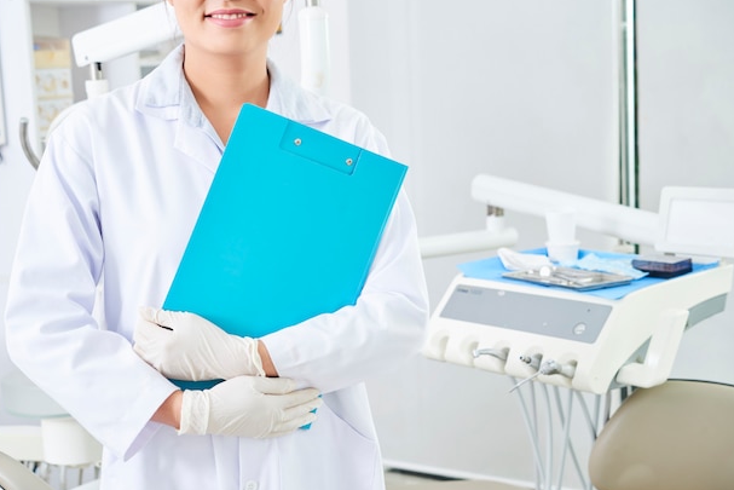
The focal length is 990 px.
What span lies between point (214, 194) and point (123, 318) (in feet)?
0.67

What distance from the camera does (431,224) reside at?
3302 millimetres

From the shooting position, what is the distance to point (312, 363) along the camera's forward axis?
1196mm

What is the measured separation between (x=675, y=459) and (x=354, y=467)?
0.81 m

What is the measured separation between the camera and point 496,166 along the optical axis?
316 centimetres

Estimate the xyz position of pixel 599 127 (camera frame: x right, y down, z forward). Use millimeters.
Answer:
(697, -352, 2972)

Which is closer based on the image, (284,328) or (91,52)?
(284,328)

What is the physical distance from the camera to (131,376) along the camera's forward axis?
45.7 inches

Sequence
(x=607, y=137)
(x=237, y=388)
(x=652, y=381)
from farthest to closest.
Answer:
(x=607, y=137) → (x=652, y=381) → (x=237, y=388)

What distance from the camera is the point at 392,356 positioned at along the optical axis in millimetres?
1254

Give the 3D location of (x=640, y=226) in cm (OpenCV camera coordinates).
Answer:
(64, -4, 234)

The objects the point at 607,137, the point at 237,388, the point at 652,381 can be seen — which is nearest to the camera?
the point at 237,388

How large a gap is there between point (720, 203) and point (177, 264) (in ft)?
4.59

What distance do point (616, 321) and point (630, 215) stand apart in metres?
0.51

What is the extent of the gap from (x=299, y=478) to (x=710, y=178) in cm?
191

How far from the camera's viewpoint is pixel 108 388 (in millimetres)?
1165

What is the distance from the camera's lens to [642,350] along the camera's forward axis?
6.77 ft

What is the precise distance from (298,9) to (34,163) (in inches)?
49.0

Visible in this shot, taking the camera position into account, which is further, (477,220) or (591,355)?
(477,220)

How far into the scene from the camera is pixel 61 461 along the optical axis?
91.9 inches

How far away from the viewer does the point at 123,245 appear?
1226mm

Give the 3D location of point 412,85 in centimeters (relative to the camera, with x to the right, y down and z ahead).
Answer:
(15, -53, 326)

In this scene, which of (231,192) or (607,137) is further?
(607,137)
